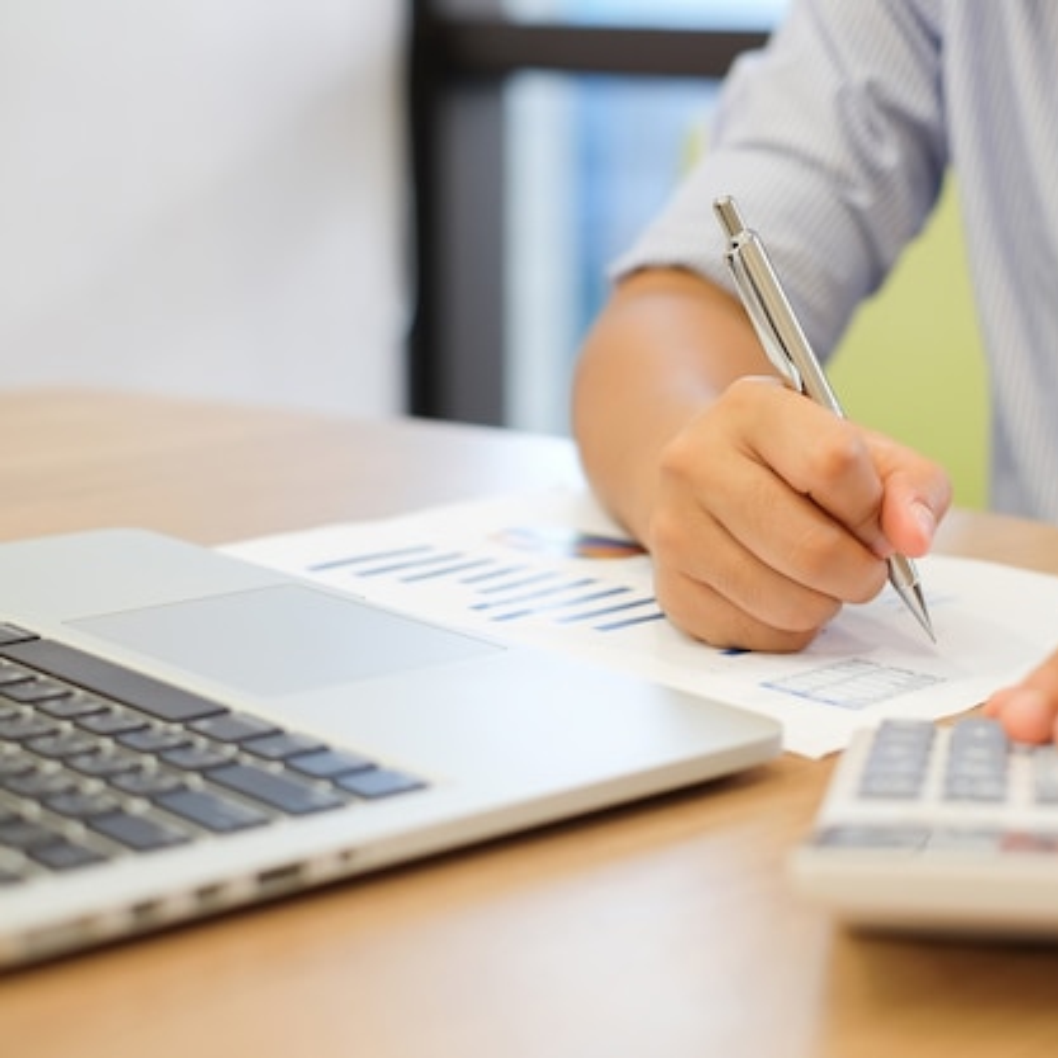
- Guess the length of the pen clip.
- 4.8cm end to end.
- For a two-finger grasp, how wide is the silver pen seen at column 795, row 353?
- 1.1cm, roughly.
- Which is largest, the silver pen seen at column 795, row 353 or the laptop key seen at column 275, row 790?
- It'd be the silver pen.
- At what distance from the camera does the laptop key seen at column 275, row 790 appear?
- Approximately 69.8cm.
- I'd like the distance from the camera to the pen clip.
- I'd say 90.0cm.
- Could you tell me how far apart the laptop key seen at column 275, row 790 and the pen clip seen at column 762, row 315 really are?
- roughly 25.9cm
